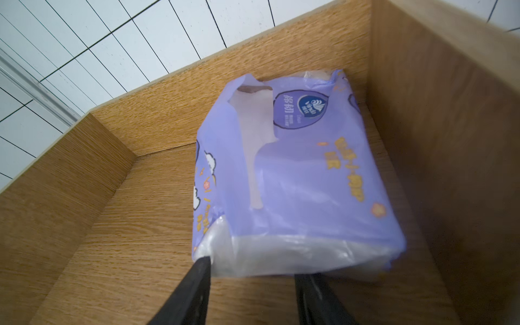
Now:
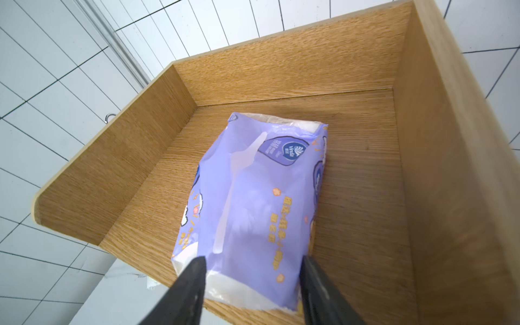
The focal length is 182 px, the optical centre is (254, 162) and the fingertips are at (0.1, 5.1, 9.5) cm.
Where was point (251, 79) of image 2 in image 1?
[192, 116]
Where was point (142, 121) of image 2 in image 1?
[38, 201]
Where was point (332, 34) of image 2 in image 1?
[278, 47]
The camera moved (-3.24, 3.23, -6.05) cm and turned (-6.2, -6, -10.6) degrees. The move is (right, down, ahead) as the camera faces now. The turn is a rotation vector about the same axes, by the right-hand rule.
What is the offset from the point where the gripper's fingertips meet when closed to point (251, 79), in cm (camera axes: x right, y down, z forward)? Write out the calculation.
In image 1: (192, 116)
Lens distortion: small
Without the rotation = (192, 116) rotated by (6.2, 6, 10.6) degrees = (222, 87)
Disparity in x = 222 - 251 = -29 px
Pixels from centre = 222 - 254 = -32 px
Depth = (focal length * move right - pixels from centre * move ahead) / disparity = (182 * (-3.24) - (-32) * (-6.05)) / (-29) = (-589.68 - 193.6) / (-29) = -783.28 / (-29) = 27.0 cm
Right of the camera ~ -0.4 cm
Down from the camera ~ -11.5 cm
Offset = (right, down, depth) - fingertips = (-0.4, -11.5, 27.0) - (0.1, 5.1, 9.5) = (-0.5, -16.6, 17.5) cm
Between the fingers? no
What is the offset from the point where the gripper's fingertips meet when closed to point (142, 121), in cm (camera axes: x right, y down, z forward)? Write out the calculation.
In image 1: (38, 201)
Lens distortion: small
Without the rotation = (38, 201) rotated by (6.2, 6, 10.6) degrees = (79, 144)
Disparity in x = 79 - 142 = -63 px
Pixels from centre = 79 - 254 = -175 px
Depth = (focal length * move right - pixels from centre * move ahead) / disparity = (182 * (-3.24) - (-175) * (-6.05)) / (-63) = (-589.68 - 1058.75) / (-63) = -1648.43 / (-63) = 26.2 cm
Right of the camera ~ -16.1 cm
Down from the camera ~ -5.5 cm
Offset = (right, down, depth) - fingertips = (-16.1, -5.5, 26.2) - (0.1, 5.1, 9.5) = (-16.2, -10.6, 16.7) cm
Between the fingers? no
